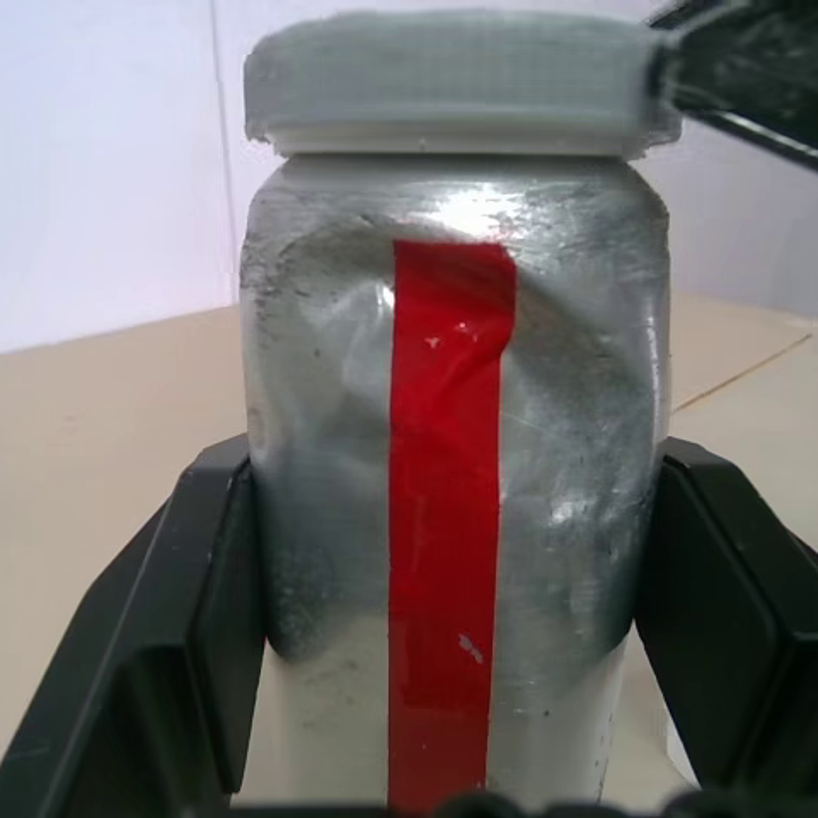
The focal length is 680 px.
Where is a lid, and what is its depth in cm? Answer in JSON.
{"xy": [423, 80], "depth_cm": 6.0}
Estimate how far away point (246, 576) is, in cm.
7.5
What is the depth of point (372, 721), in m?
0.08
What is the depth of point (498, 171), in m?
0.06
